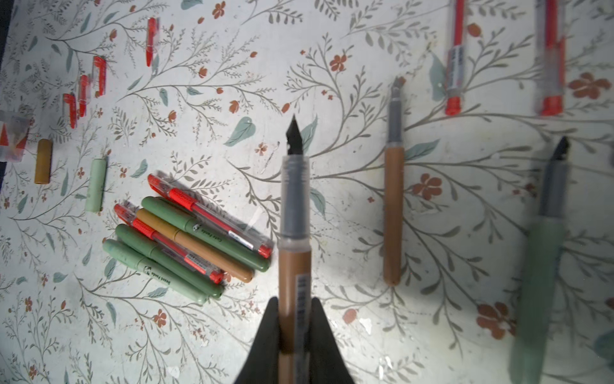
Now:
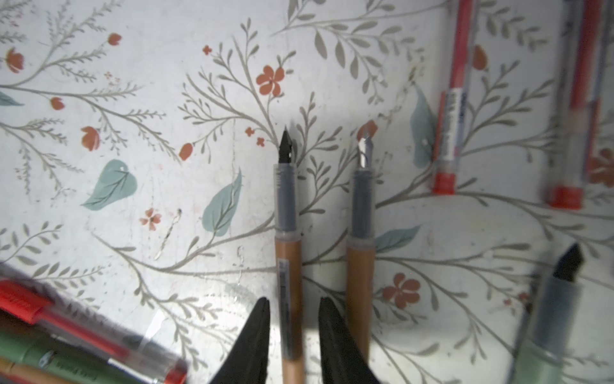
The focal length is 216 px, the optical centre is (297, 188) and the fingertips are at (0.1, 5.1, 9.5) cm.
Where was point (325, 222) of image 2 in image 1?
[370, 142]
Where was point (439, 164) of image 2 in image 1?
[449, 93]
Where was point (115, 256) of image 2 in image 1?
[237, 173]
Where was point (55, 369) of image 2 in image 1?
[199, 233]
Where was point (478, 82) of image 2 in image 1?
[475, 44]
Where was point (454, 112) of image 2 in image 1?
[455, 59]
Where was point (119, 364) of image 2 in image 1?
[234, 234]
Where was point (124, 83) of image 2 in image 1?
[255, 75]
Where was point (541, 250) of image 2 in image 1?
[540, 150]
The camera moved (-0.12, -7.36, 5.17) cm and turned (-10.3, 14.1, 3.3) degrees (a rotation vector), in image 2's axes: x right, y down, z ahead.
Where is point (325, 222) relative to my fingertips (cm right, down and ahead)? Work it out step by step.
Same point in image 1: (370, 142)
Lens distortion: small
With the camera's turn undone = (370, 142) rotated by (10.3, -14.1, -3.3) degrees = (313, 100)
Disparity in y = 100 - 222 = -122 px
Pixels from centre = 100 - 188 = -88 px
Depth = (focal length * move down - pixels from centre * move ahead) / disparity = (216 * (-7.36) - (-88) * 5.17) / (-122) = (-1589.76 - (-454.96)) / (-122) = -1134.8 / (-122) = 9.3 cm
Right of the camera = (x - centre x) * depth / focal length = (325 - 297) * 9.3 / 216 = 1.2 cm
Down from the camera = (y - centre y) * depth / focal length = (222 - 188) * 9.3 / 216 = 1.5 cm
Offset = (right, down, depth) - fingertips = (1.2, 1.5, 9.3) - (0.1, 5.1, 9.5) = (1.1, -3.6, -0.2) cm
Between the fingers? no
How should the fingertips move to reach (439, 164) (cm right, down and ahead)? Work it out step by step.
Same point in image 1: (449, 93)
Lens distortion: small, but non-square pixels can throw off triangulation
Estimated depth: about 8.5 cm
Right of the camera = (x - centre x) * depth / focal length = (439 - 297) * 8.5 / 216 = 5.6 cm
Down from the camera = (y - centre y) * depth / focal length = (164 - 188) * 8.5 / 216 = -0.9 cm
Offset = (right, down, depth) - fingertips = (5.6, -0.9, 8.5) - (0.1, 5.1, 9.5) = (5.5, -6.0, -1.0) cm
Between the fingers? no
